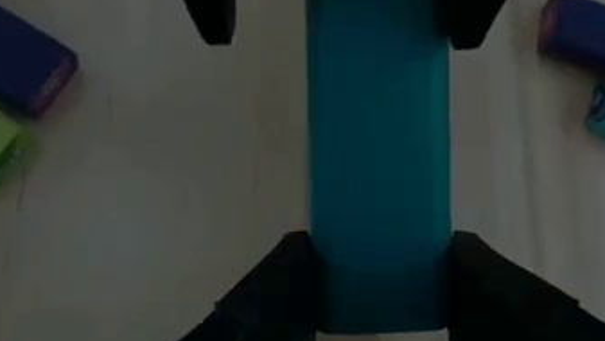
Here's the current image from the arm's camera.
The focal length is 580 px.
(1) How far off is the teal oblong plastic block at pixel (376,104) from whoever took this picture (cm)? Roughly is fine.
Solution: 9 centimetres
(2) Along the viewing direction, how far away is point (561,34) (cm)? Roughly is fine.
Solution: 22 centimetres
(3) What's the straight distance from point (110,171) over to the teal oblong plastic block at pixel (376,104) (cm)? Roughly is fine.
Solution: 13 centimetres
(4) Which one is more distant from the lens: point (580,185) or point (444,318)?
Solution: point (580,185)
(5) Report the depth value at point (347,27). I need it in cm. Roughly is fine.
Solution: 9 centimetres
